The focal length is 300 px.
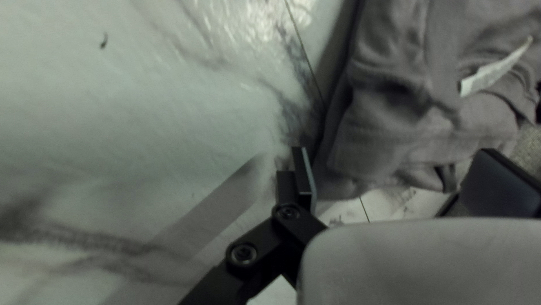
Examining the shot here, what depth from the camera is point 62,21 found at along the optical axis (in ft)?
0.310

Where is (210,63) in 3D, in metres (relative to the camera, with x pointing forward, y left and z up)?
(0.124, 0.022, 0.038)

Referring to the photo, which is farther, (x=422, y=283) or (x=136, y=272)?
(x=136, y=272)

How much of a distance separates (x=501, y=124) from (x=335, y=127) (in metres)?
0.150

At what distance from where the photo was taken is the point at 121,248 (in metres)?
0.151

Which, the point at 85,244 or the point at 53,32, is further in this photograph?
the point at 85,244

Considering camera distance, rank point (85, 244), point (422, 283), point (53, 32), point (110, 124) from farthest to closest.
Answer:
1. point (85, 244)
2. point (110, 124)
3. point (53, 32)
4. point (422, 283)

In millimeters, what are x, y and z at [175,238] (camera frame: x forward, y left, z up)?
(166, 48, -47)

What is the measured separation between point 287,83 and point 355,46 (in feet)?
0.116

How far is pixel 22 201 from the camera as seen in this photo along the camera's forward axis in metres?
0.116

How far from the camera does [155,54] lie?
11.2cm

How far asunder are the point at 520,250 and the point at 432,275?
25 mm

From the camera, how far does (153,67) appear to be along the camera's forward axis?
0.375 feet

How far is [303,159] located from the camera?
0.433 ft

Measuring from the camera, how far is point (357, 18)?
0.142m

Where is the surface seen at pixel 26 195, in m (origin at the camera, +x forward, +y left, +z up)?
(0.115, 0.092, -0.016)

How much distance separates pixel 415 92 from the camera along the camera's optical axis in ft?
0.413

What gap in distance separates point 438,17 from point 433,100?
1.40 inches

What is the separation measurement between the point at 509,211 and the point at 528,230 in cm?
5.4

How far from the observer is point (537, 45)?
19.7cm

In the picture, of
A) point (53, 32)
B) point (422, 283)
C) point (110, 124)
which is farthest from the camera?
point (110, 124)

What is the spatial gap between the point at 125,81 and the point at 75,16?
25 millimetres

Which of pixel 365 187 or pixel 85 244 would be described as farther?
pixel 365 187
